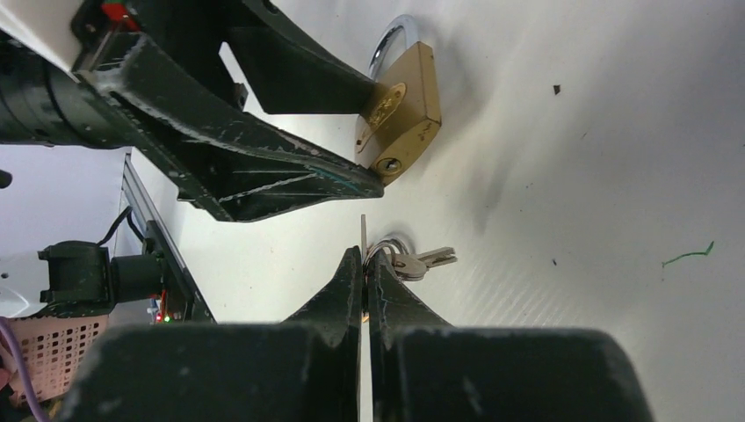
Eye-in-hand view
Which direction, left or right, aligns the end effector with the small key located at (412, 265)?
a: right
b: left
a: right
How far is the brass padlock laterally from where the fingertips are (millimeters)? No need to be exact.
Right: 14 millimeters.
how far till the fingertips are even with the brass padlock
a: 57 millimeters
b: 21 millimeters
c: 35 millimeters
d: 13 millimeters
a: 57 millimeters
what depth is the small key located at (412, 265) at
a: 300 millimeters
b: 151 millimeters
b: 151 millimeters
